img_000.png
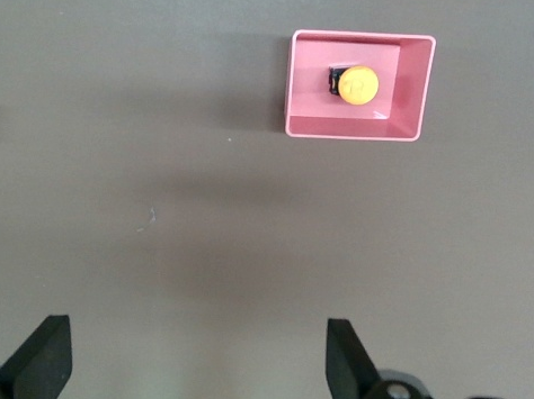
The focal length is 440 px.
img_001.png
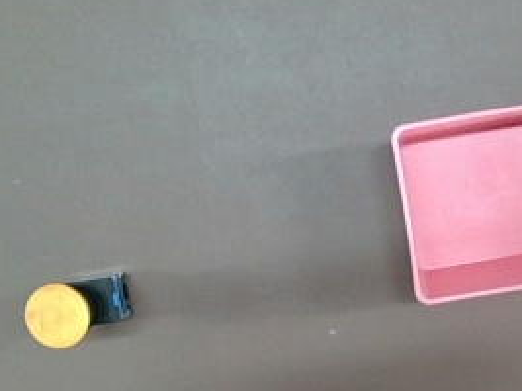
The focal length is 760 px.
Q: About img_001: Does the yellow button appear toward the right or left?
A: Left.
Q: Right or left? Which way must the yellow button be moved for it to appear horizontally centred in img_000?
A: Left.
